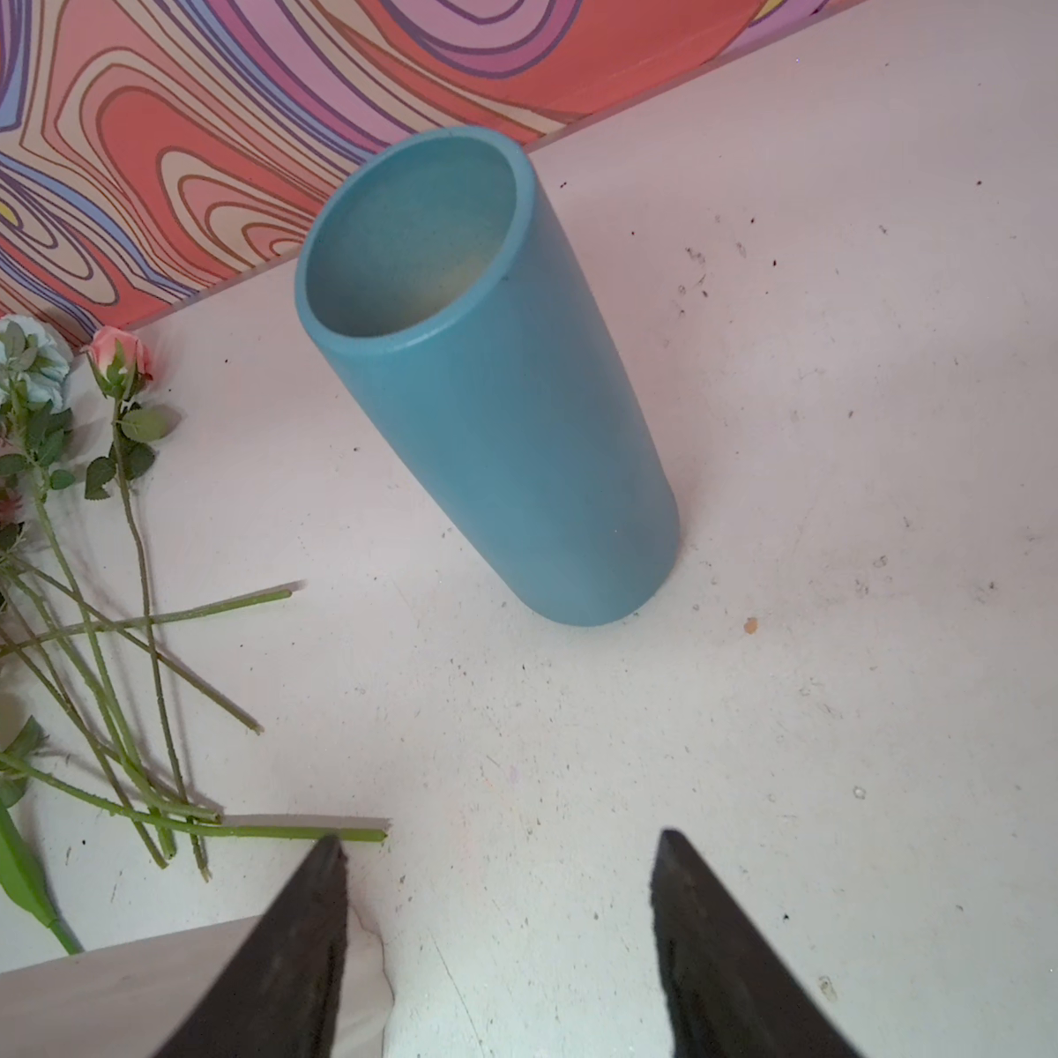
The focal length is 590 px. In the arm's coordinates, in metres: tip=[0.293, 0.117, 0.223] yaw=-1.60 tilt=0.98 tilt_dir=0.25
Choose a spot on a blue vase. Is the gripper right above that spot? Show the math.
Blue vase: at (501, 412)
Going straight down, the gripper lands at: (672, 852)
Error right in the image ≈ -0.010 m
Error up in the image ≈ 0.105 m
Image right, in the arm's axes = (cos(yaw), sin(yaw)) = (cos(-1.60), sin(-1.60)) = (-0.029, -1.000)
Image up, in the arm's axes = (-sin(yaw), cos(yaw)) = (1.000, -0.029)
Move = error right · image right + error up · image up = -0.010 · (-0.029, -1.000) + 0.105 · (1.000, -0.029) = (0.105, 0.007) m
New position = tip + move = (0.293, 0.117) + (0.105, 0.007) = (0.398, 0.124) m
Length of the move = √(0.105² + 0.007²) = 0.105 m
Lined up (within 0.02 m)? 0.105 ≥ 0.02, so no
